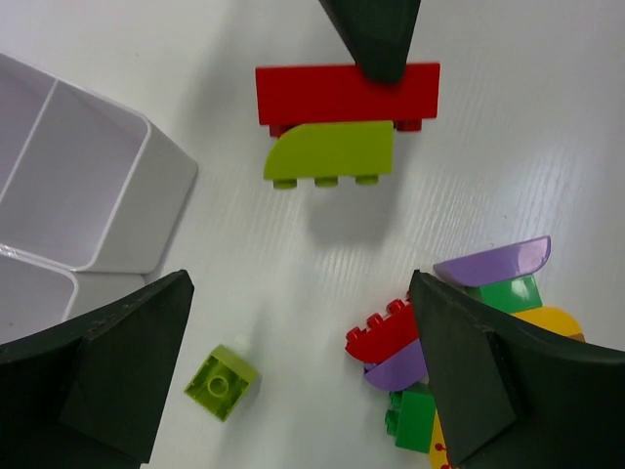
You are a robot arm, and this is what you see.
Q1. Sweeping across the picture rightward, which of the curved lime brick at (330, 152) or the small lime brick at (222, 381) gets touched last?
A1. the curved lime brick

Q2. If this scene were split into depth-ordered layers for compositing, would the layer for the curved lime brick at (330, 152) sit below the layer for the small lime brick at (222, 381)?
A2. no

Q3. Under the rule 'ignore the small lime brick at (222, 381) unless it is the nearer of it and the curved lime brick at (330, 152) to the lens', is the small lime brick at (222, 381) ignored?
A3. yes

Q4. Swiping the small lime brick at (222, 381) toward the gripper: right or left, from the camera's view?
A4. right

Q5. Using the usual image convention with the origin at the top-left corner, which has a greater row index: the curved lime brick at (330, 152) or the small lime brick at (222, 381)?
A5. the small lime brick

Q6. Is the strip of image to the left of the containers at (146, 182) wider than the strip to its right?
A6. no

